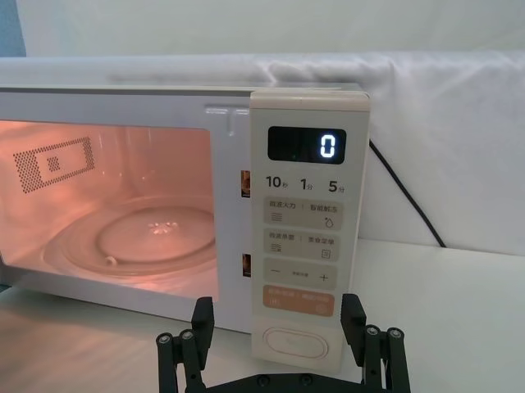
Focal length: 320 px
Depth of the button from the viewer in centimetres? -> 28 cm
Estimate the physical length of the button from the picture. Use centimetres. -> 6 cm
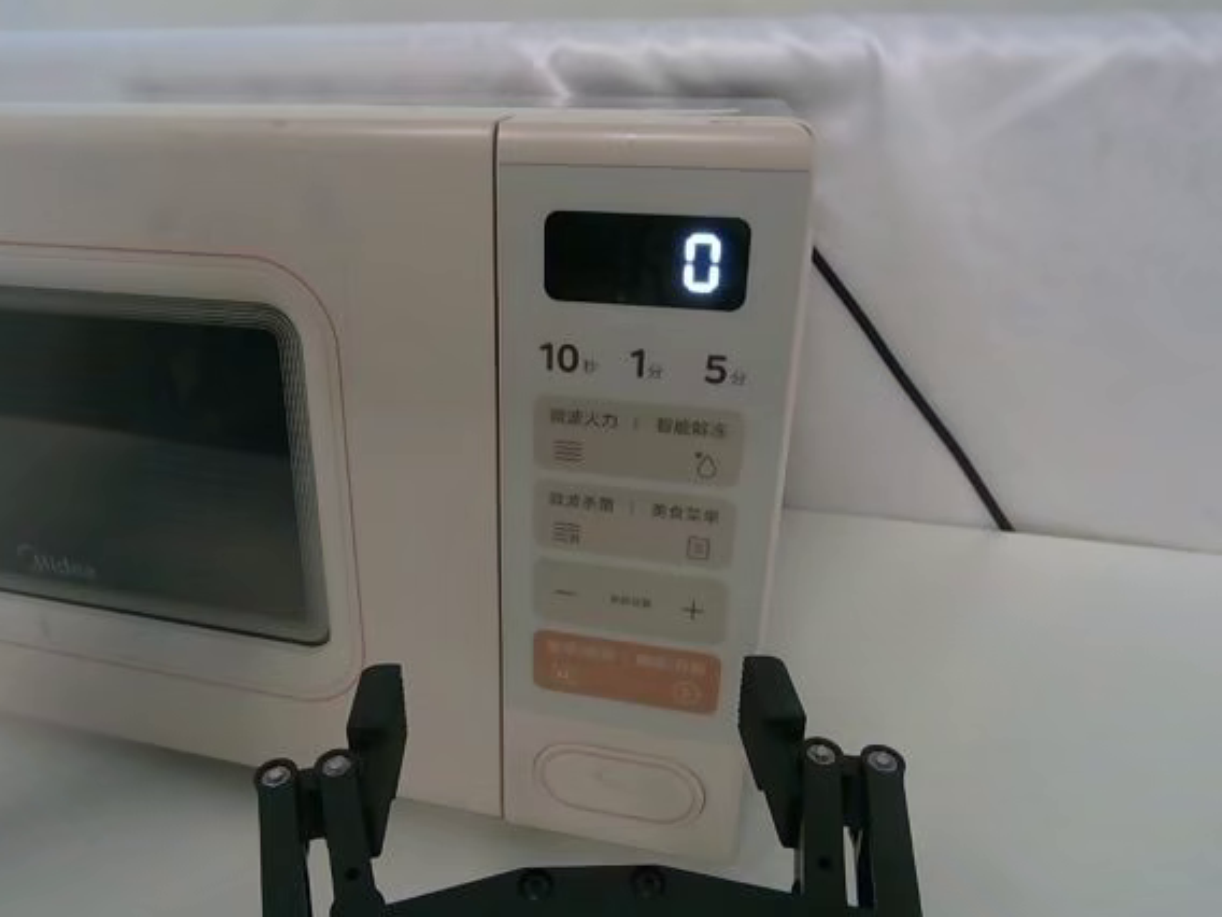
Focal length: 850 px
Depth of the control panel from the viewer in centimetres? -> 24 cm
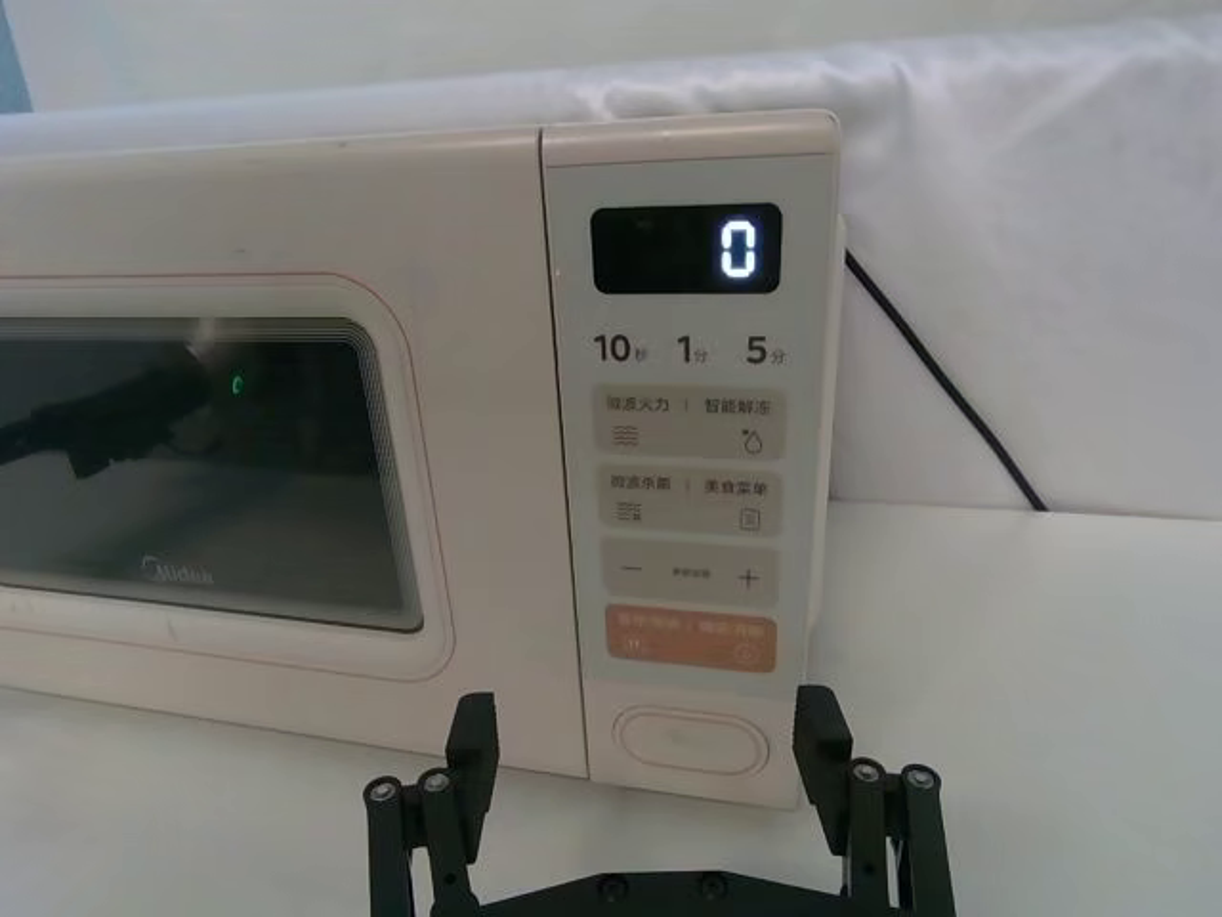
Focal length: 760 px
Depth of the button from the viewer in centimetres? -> 28 cm
